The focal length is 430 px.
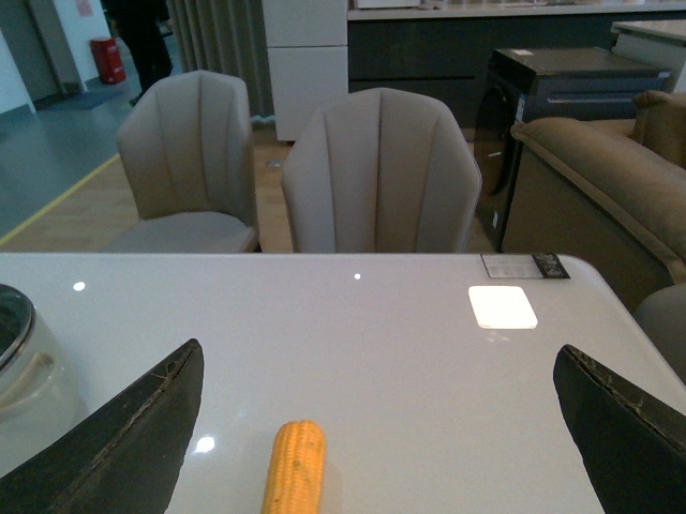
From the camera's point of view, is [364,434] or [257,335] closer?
[364,434]

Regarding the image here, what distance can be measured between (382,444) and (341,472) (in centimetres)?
5.7

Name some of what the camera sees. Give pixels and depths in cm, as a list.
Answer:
- corn [295, 467]: 37.2 cm

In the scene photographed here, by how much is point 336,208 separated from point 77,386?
665 mm

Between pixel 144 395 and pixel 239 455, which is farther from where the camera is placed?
pixel 239 455

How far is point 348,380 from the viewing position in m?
0.538

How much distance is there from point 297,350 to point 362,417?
14.4cm

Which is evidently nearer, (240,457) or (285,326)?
(240,457)

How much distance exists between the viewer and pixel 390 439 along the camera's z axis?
1.505ft

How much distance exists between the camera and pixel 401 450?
44.7 cm

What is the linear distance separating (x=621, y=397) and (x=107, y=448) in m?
0.090

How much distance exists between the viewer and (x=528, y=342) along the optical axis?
601 mm

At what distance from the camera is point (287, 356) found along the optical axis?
0.578m

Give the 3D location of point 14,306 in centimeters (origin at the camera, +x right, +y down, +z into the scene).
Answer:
(-34.4, 4.7, 44.2)

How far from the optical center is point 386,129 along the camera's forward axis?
0.998m

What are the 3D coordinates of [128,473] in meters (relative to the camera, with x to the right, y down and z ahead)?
(-0.036, 0.036, 0.071)

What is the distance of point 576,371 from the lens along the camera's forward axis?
92 mm

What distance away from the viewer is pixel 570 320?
2.098ft
